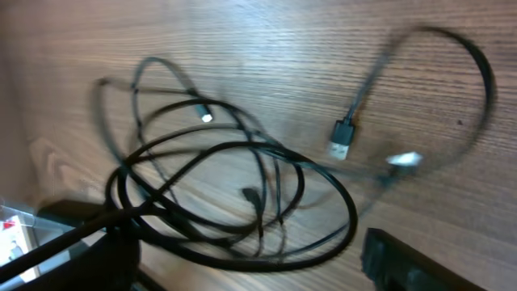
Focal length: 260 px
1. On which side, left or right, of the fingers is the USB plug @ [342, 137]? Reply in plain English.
To bring the tool in line with the USB plug @ [342, 137], nudge it right.
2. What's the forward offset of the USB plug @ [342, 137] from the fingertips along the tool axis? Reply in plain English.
The forward distance from the fingertips along the approach axis to the USB plug @ [342, 137] is 10.8 centimeters.
